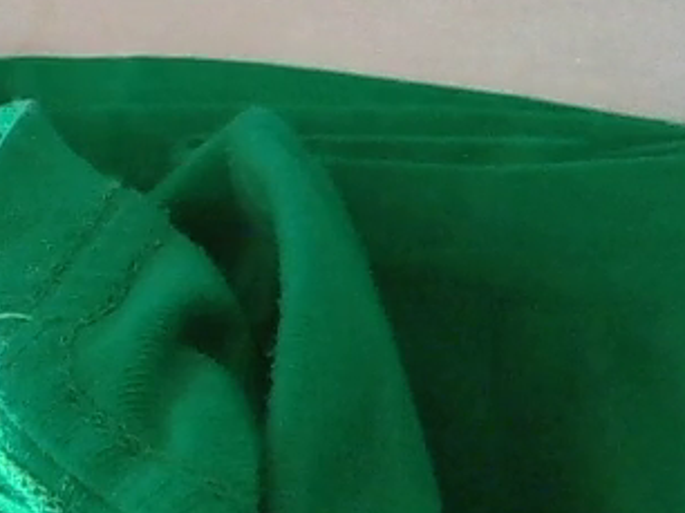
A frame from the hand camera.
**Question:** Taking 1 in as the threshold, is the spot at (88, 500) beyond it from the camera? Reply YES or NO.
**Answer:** YES.

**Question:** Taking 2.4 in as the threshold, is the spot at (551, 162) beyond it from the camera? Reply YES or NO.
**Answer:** YES.

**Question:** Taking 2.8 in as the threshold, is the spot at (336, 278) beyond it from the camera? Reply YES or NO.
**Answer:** YES.

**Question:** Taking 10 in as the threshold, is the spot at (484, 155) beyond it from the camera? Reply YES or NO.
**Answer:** NO.

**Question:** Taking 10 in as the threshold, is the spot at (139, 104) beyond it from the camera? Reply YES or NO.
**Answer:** NO.

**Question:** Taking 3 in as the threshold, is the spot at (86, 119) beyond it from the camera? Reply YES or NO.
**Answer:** YES.

